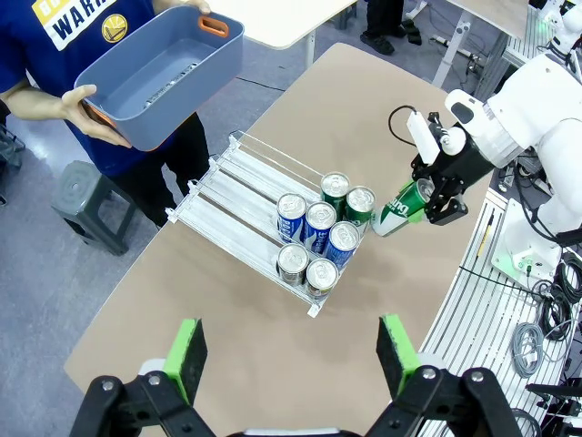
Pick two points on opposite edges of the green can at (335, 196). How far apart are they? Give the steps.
True size ≈ 4.1 cm
Edges: (321, 193), (344, 198)
Size in pixels = √((344 - 321)² + (198 - 193)²) = 24 px
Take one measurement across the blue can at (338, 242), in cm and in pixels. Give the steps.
True size ≈ 4.6 cm
Edges: (329, 238), (354, 251)
Size in pixels = √((354 - 329)² + (251 - 238)²) = 28 px
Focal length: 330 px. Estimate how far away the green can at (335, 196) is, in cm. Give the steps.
Distance from the camera = focal length × true size / size in pixels = 330 × 4.1 / 24 = 56.4 cm
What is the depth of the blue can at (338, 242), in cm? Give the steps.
Distance from the camera = focal length × true size / size in pixels = 330 × 4.6 / 28 = 54.2 cm
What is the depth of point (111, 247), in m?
1.485
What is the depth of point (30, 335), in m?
1.339
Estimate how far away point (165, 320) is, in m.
0.611
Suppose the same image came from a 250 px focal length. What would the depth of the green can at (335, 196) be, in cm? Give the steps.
Distance from the camera = focal length × true size / size in pixels = 250 × 4.1 / 24 = 42.7 cm
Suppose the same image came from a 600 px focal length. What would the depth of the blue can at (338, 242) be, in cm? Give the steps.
Distance from the camera = focal length × true size / size in pixels = 600 × 4.6 / 28 = 98.6 cm
